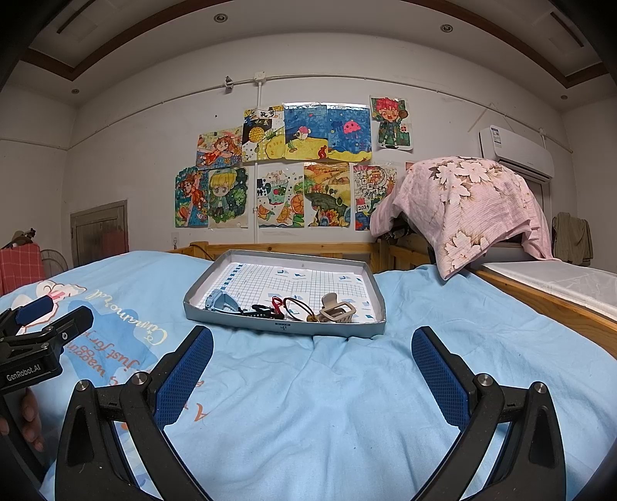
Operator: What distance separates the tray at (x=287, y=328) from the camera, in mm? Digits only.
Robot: 361
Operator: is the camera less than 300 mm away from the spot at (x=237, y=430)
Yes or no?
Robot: yes
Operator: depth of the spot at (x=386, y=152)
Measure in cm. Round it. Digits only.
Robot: 122
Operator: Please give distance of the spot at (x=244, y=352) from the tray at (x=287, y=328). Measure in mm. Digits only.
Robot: 79
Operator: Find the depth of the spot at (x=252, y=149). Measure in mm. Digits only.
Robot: 1241
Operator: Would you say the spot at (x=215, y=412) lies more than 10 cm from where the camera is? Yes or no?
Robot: yes
